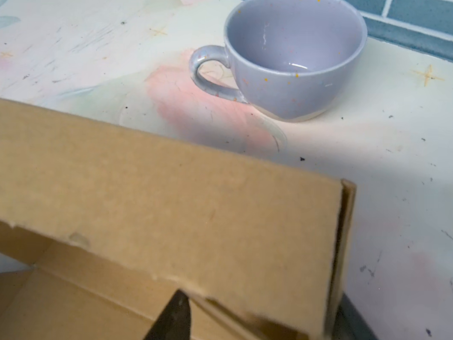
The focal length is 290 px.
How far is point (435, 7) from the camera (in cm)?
32.9
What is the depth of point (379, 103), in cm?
29.3
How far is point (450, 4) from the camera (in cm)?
31.9
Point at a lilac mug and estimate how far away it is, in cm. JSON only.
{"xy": [290, 50], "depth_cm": 31.0}
